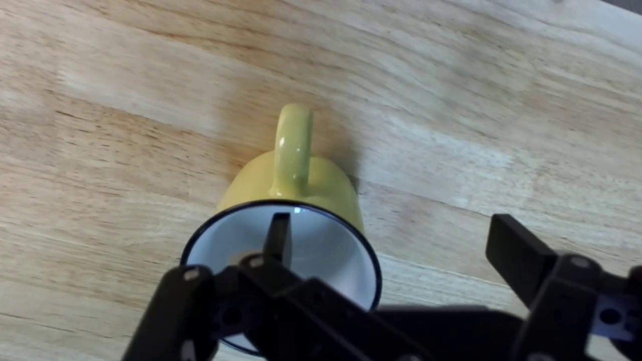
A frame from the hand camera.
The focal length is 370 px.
width of the handle at column 293, row 143 (cm) ... 1.6
the handle at column 293, row 143 end-to-end length (cm) ... 4.4
distance between the cup at column 291, row 182 and the handle at column 293, row 143 (cm) ... 1.7
